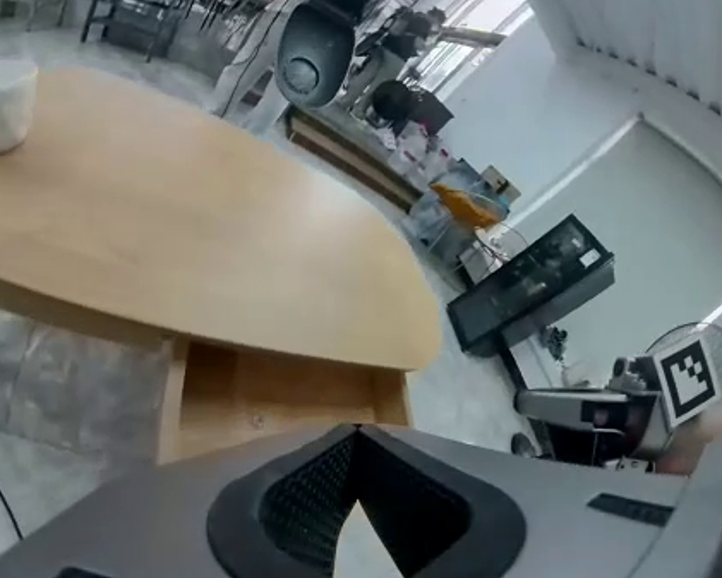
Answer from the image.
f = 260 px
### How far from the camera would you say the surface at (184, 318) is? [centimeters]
~22.0 centimeters

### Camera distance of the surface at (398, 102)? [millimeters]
~2633 millimeters

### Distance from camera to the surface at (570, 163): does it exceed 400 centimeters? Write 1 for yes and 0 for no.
0

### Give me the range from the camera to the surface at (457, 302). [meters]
~1.783 meters

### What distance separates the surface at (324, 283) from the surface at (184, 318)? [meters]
~0.206 meters

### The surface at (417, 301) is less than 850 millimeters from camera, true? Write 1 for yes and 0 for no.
1

